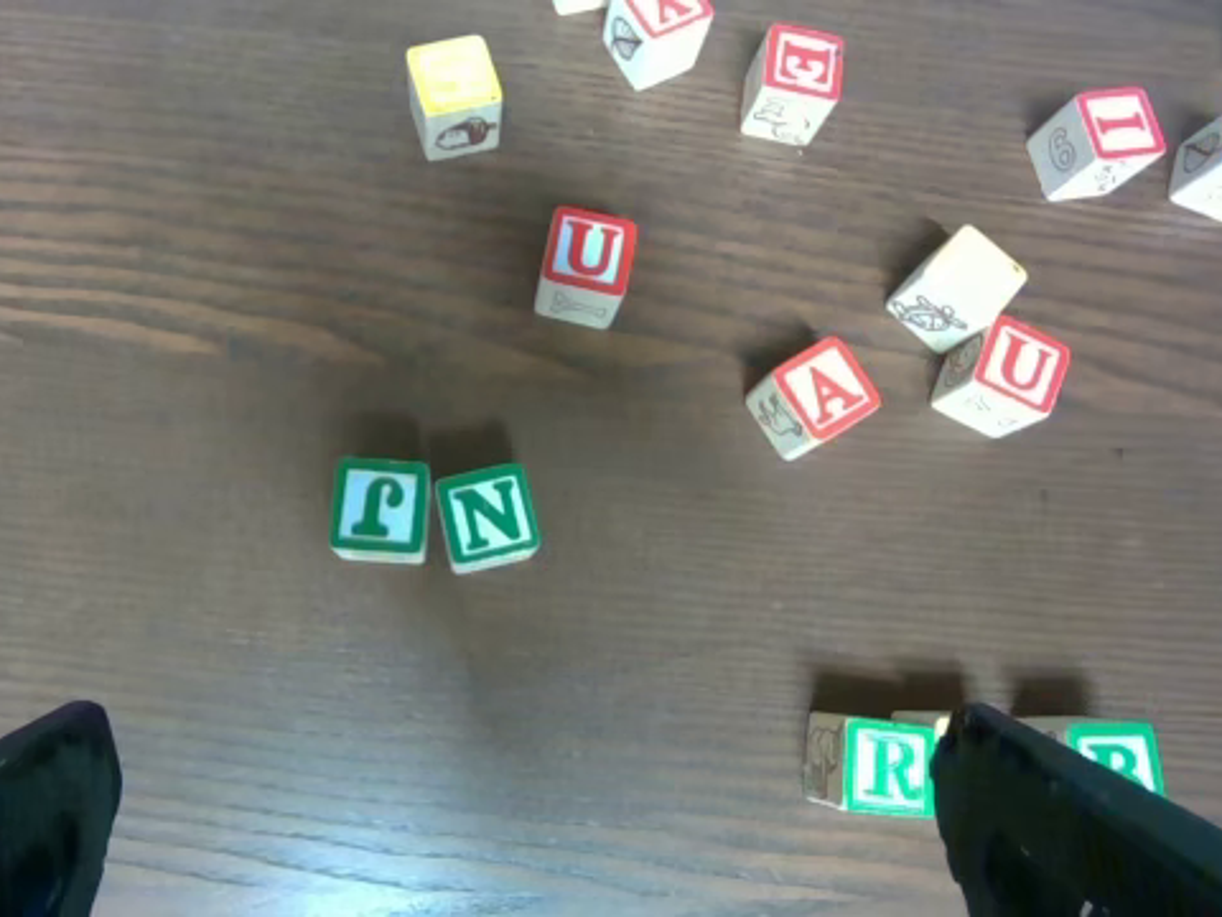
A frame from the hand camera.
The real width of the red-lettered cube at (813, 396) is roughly 3.9cm.
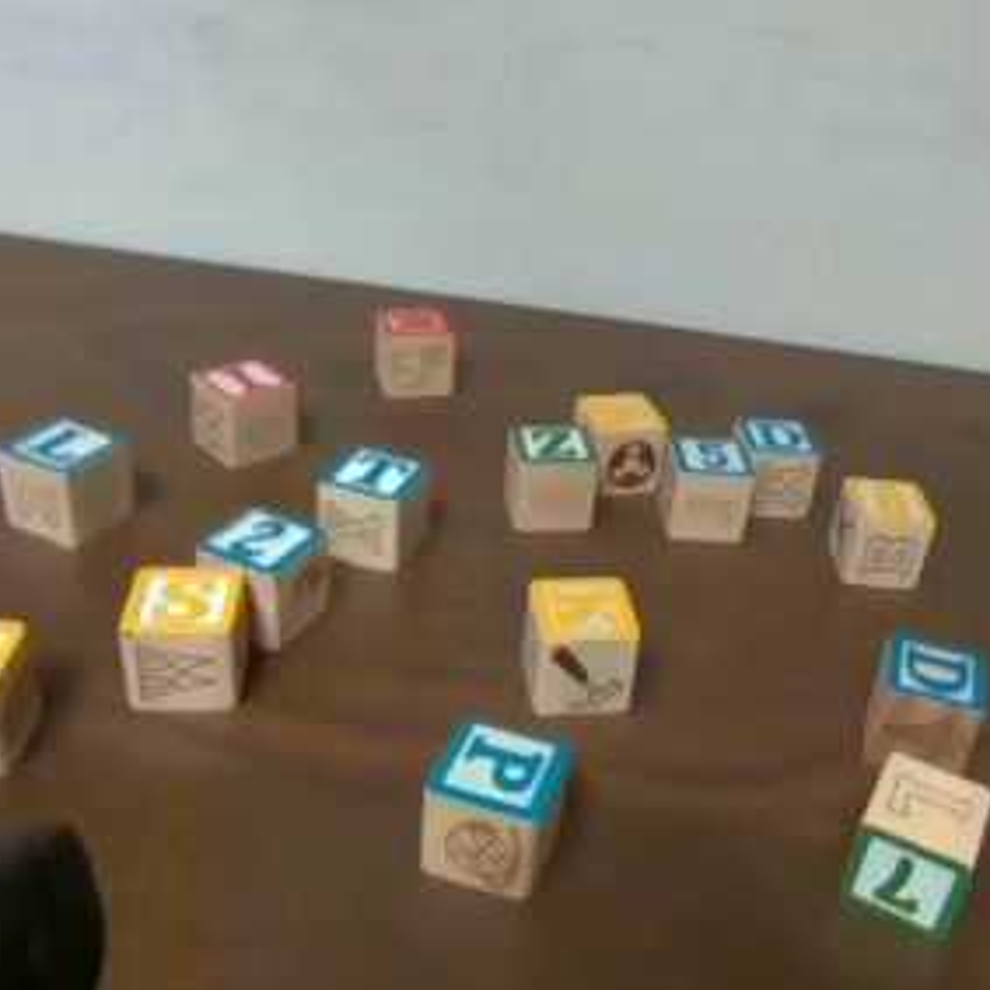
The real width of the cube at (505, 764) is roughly 3.2cm.
